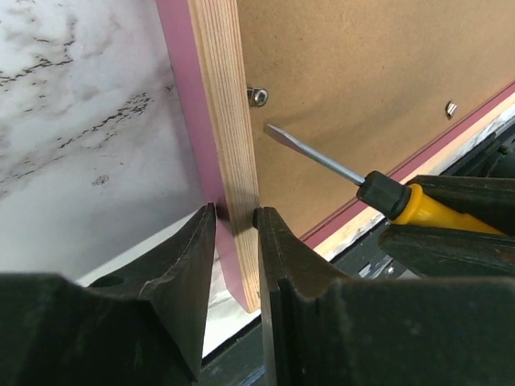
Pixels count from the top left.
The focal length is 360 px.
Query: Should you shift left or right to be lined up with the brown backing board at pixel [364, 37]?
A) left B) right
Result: B)
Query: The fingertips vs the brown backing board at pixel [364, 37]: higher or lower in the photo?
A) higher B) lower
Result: B)
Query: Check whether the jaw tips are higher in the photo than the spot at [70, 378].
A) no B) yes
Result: B)
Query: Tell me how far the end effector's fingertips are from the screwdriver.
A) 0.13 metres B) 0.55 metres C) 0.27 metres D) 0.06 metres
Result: D)
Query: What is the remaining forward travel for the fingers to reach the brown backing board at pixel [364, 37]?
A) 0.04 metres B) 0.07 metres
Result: B)
